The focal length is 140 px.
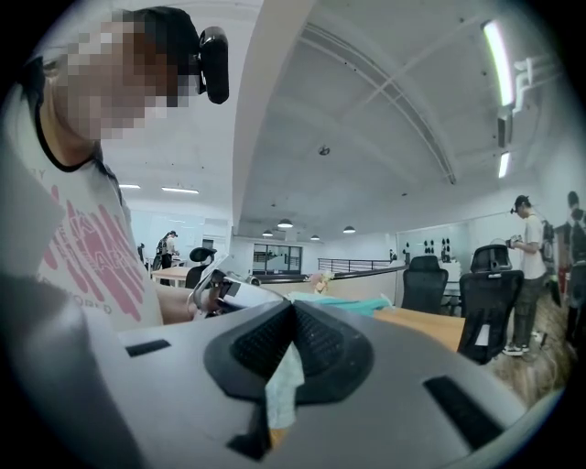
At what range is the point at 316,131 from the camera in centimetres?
236.7

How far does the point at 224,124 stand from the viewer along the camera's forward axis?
2234mm

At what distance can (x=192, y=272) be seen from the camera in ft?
3.017

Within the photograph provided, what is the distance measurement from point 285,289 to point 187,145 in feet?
13.254

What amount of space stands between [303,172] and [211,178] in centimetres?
303.7

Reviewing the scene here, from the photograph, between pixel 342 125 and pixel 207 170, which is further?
pixel 207 170

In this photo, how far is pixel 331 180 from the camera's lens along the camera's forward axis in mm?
3944

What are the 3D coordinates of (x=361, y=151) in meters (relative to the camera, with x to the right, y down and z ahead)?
(1.584, -1.852, 2.746)

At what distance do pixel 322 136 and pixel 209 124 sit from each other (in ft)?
7.842

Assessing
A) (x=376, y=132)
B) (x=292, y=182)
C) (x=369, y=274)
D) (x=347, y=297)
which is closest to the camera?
(x=347, y=297)

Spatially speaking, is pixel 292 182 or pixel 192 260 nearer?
pixel 192 260

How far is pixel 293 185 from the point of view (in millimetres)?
4264

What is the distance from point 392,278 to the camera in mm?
1282

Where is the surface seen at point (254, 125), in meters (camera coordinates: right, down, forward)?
(-0.312, -0.848, 0.928)

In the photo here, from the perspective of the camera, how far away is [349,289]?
1.003 metres

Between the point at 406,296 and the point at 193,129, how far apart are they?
4667mm

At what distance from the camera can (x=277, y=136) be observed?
2516 mm

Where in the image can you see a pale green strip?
(286, 384)
